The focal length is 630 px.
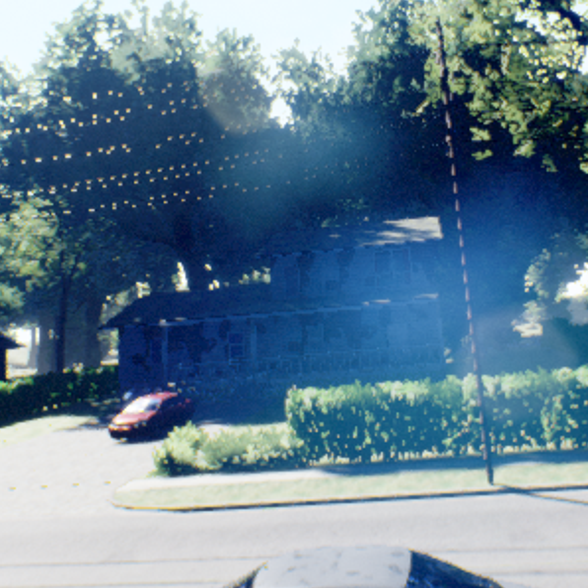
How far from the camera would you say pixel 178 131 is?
183ft

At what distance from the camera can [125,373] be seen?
42.0 metres

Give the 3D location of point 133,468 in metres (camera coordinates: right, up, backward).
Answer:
(-5.26, -5.67, -23.05)

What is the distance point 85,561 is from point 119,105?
44.4 meters

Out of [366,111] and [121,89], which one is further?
[366,111]

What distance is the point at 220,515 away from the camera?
1617 cm

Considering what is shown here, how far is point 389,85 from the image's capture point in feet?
196

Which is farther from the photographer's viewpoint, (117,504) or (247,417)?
(247,417)

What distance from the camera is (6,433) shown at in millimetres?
36389

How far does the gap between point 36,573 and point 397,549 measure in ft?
28.6

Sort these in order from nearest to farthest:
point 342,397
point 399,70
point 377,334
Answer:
1. point 342,397
2. point 377,334
3. point 399,70

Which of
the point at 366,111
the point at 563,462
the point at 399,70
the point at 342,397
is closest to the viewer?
the point at 563,462

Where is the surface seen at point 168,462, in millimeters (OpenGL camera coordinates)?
(-3754, -5051, -21098)

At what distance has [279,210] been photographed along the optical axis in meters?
54.2

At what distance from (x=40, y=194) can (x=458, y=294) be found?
131 feet

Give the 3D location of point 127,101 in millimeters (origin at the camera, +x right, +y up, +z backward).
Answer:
(-13684, 16237, -52503)

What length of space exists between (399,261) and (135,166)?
76.7 ft

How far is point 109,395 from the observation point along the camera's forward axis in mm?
54573

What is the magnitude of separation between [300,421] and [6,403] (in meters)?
29.3

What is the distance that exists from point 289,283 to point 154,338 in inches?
359

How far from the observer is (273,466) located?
2013cm

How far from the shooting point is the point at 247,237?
62.3m

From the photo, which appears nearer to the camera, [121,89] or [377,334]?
[377,334]
